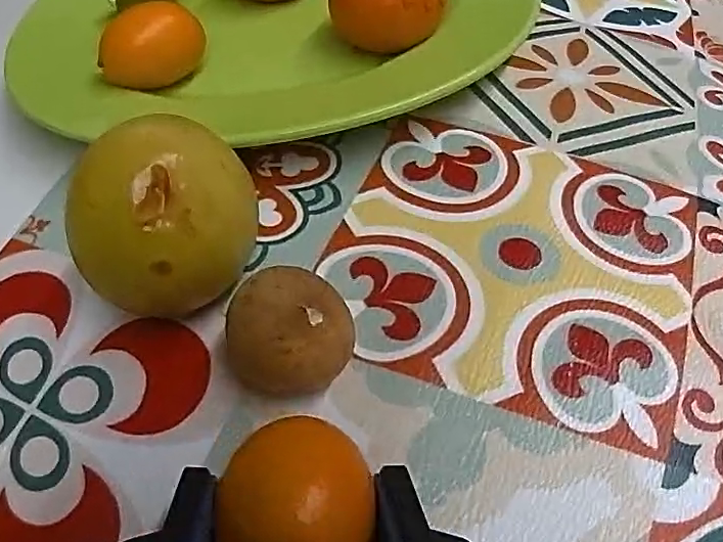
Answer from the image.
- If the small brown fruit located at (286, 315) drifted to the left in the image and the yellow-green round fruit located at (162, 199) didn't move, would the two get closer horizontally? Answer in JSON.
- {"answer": "yes"}
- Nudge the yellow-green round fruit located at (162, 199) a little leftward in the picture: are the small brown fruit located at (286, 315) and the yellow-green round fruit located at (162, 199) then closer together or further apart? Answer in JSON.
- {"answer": "further apart"}
